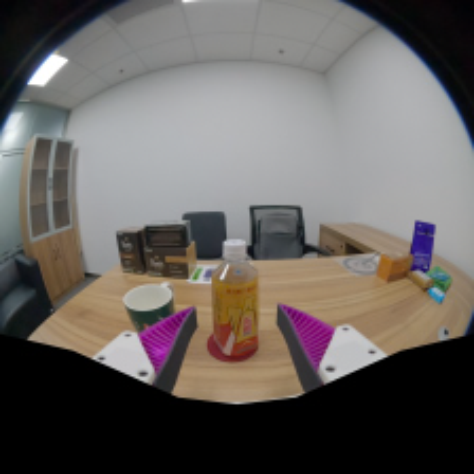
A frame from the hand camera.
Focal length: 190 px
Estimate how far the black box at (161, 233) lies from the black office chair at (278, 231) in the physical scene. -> Approx. 91.0 cm.
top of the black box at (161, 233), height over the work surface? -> Approx. 16.8 cm.
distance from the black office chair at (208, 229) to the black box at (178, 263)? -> Approx. 93.1 cm.
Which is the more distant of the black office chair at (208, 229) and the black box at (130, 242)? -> The black office chair.
